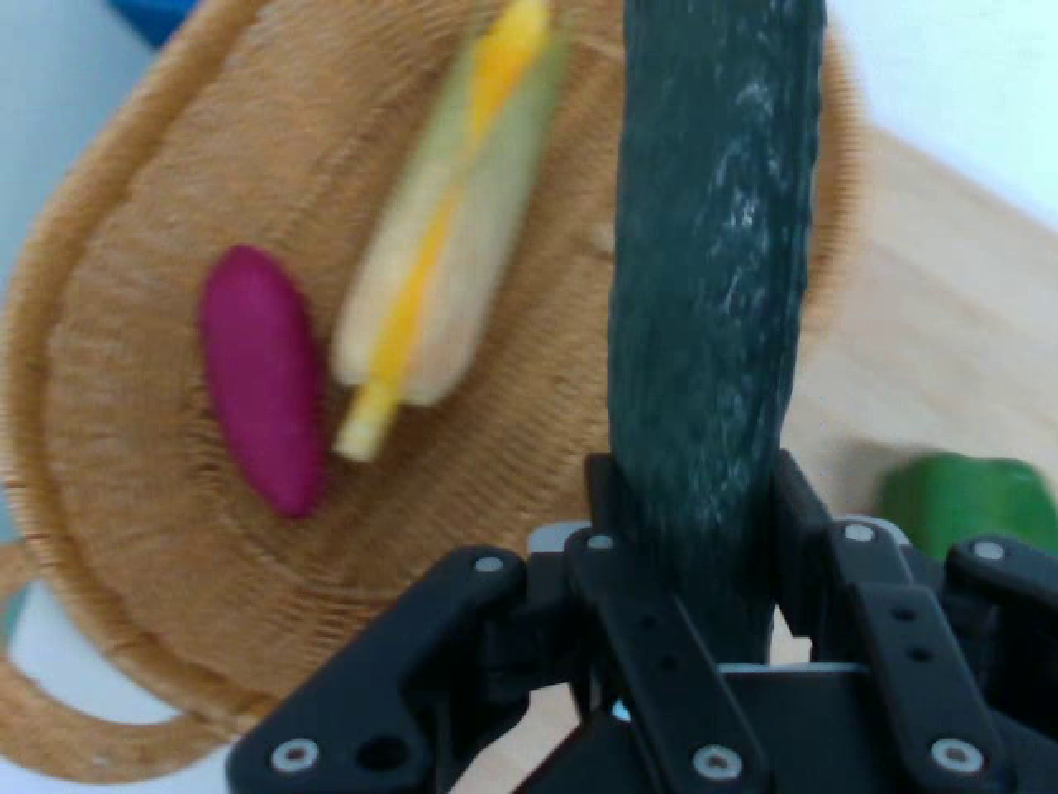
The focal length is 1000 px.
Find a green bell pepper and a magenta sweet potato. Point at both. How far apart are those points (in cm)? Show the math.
Green bell pepper: pixel (969, 507), depth ~ 34.2 cm
Magenta sweet potato: pixel (263, 377), depth ~ 39.5 cm
Gap in the image plane ~ 25.8 cm
Depth gap = 39.5 - 34.2 = 5.3 cm
Distance = sqrt(gap in the image plane**2 + depth gap**2) = sqrt(25.8**2 + 5.3**2) = 26.3 cm
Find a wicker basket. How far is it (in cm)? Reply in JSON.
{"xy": [149, 530], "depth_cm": 41.3}
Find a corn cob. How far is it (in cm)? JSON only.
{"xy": [438, 247], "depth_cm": 37.5}
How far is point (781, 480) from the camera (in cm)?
17.5
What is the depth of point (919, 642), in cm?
11.2
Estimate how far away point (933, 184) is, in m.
0.42
